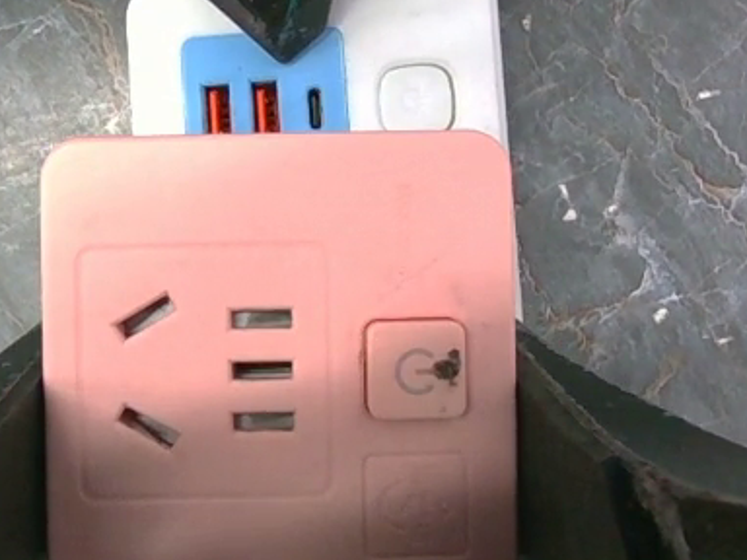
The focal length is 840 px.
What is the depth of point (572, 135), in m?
0.201
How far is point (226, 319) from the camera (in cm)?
10.3
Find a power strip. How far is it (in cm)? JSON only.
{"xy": [415, 6], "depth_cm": 17.4}
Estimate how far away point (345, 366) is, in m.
0.103
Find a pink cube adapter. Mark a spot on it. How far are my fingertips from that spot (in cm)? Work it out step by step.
Where the fingertips would meet: pixel (284, 309), depth ≈ 15.0 cm
Pink cube adapter: pixel (277, 280), depth ≈ 10.3 cm
Forward = object depth - fingertip depth = 10.3 - 15.0 = -4.7 cm
Right of the fingertips ≈ 0.0 cm
Down from the fingertips ≈ -0.9 cm
Distance = sqrt(forward^2 + right^2 + down^2) = sqrt((-4.7)^2 + 0.0^2 + (-0.9)^2) = 4.8 cm
